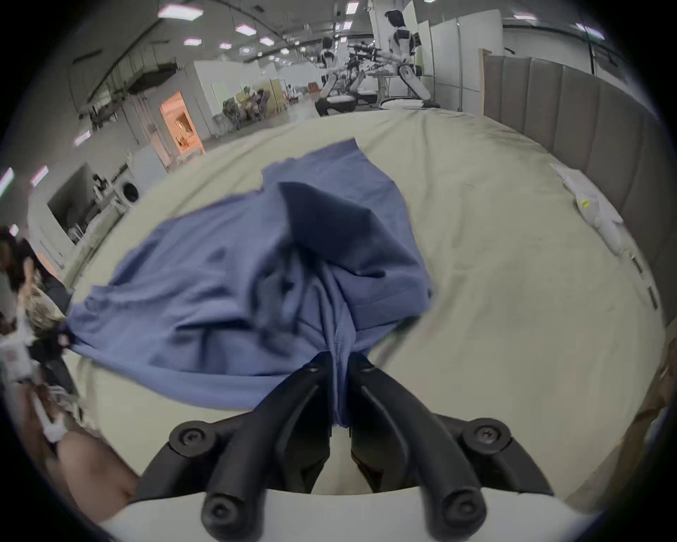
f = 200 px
By how much does the camera's distance to point (x=468, y=133) exceed its distance to point (x=469, y=413)? Tell me briefly. Around 294 mm, I think.
What's the 3D distance point (x=468, y=133) to point (x=323, y=160)? Tell me briefly. Close to 422 mm.
Out of point (x=225, y=373) and point (x=482, y=190), which one is the farther away? Tell me briefly. Farther: point (x=482, y=190)
hey which is further back, point (x=410, y=296) or point (x=458, y=270)
Tell me briefly. Probably point (x=458, y=270).
